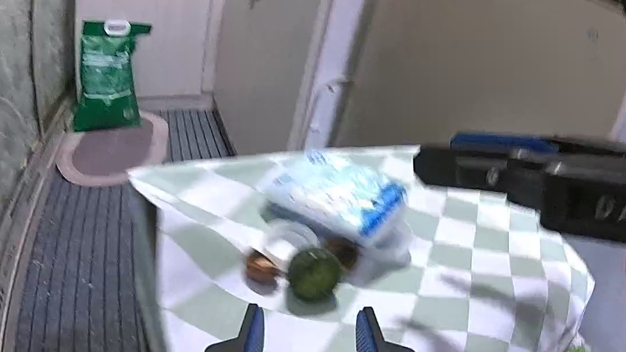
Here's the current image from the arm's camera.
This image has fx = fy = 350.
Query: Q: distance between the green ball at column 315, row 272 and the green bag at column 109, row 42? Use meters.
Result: ~1.288 m
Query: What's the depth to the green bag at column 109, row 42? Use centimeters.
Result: ~98.5 cm
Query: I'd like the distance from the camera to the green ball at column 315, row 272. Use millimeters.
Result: ~158 mm
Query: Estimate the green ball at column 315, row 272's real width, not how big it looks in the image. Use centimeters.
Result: ~2.3 cm
